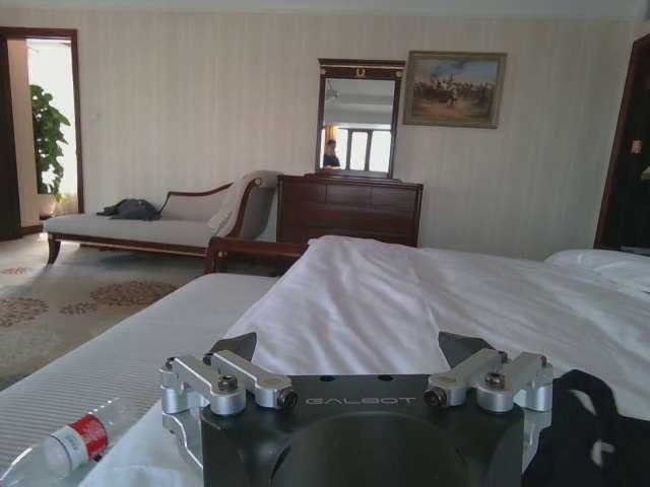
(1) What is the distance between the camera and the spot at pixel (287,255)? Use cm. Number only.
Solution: 176
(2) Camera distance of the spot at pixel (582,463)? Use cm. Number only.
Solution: 38
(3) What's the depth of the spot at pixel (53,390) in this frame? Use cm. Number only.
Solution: 79
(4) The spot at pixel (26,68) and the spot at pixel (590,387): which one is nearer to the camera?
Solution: spot at pixel (590,387)
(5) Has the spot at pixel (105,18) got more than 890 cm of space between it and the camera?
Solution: No.
